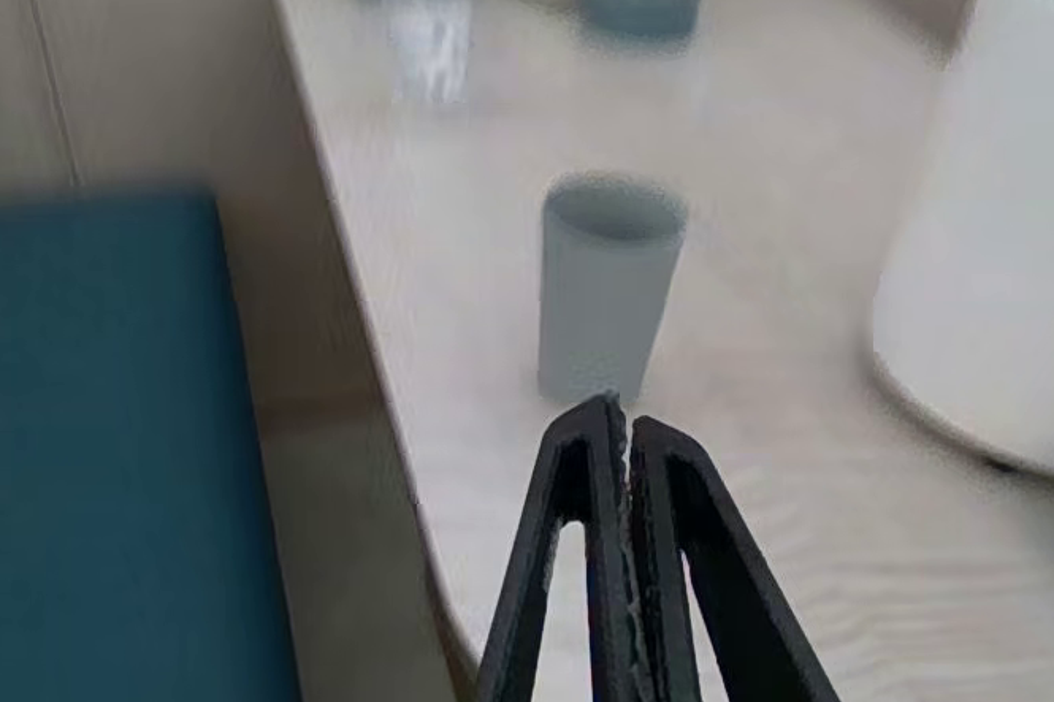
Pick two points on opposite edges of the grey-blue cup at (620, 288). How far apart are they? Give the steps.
True span ≈ 6.7 cm
Endpoints: (541, 285), (669, 291)
Apparent span = √((669 - 541)² + (291 - 285)²) = 128 px
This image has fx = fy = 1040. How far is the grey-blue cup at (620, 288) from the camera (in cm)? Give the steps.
Depth = focal length × true span / apparent span = 1040 × 6.7 / 128 = 54.4 cm
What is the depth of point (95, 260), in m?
1.16
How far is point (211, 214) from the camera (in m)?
1.30
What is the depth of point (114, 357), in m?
1.04
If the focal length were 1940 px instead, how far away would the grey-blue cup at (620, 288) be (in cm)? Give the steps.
Depth = focal length × true span / apparent span = 1940 × 6.7 / 128 = 101.5 cm
